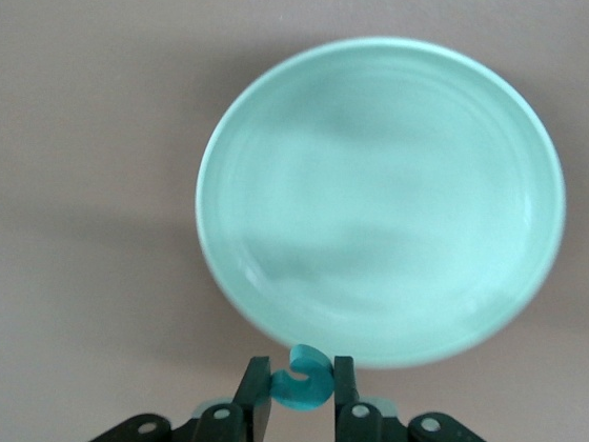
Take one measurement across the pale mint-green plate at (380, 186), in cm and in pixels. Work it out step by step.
Actual size ≈ 19.2 cm
Edges: (206, 149), (556, 251)
Size in pixels = √((556 - 206)² + (251 - 149)²) = 365 px
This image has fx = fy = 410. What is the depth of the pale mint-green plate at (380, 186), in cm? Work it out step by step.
Depth = focal length · actual size / size in pixels = 410 · 19.2 / 365 = 21.6 cm
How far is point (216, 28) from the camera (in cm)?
20.5
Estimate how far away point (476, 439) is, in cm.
10.3
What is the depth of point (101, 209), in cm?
26.1
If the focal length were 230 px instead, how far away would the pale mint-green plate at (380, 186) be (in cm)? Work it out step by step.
Depth = focal length · actual size / size in pixels = 230 · 19.2 / 365 = 12.1 cm
